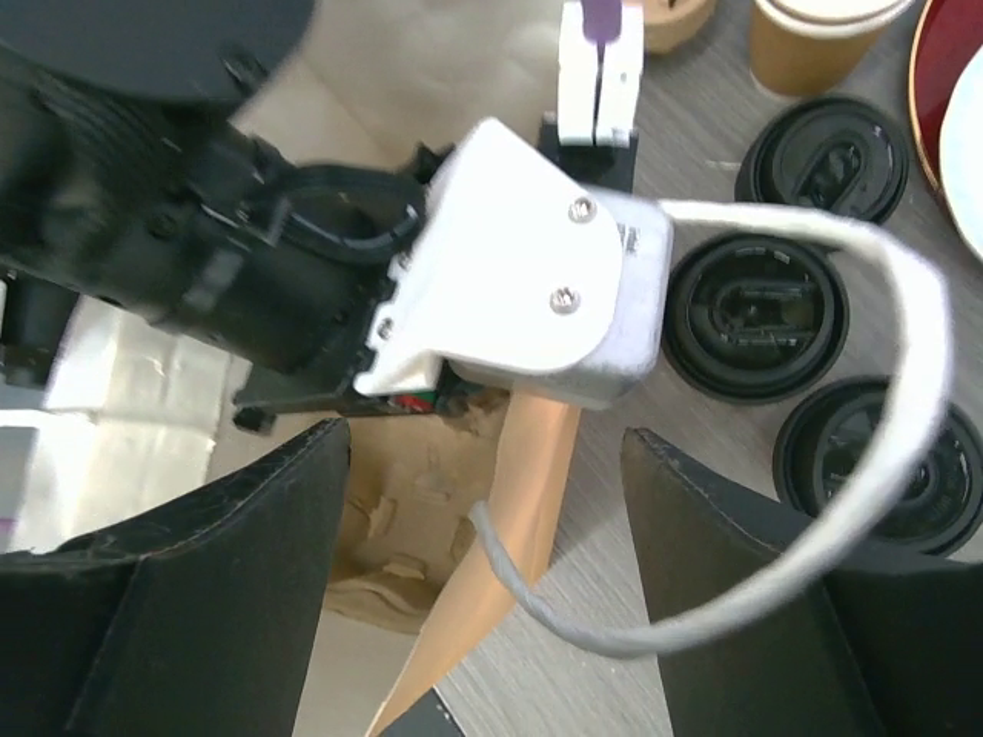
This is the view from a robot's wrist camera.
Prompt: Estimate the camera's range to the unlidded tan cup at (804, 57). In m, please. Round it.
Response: The distance from the camera to the unlidded tan cup at (804, 57) comes out to 0.33 metres.

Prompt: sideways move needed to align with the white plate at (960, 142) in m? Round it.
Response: Lining my fingers up with the white plate at (960, 142) takes a sideways move of 0.26 metres right.

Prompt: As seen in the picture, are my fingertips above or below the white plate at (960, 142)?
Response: The fingertips appear below the white plate at (960, 142) in the picture.

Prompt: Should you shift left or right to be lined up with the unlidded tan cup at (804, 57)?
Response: The unlidded tan cup at (804, 57) is positioned to the gripper's right.

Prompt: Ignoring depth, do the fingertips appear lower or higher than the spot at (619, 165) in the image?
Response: In the image, the fingertips appear lower than the spot at (619, 165).

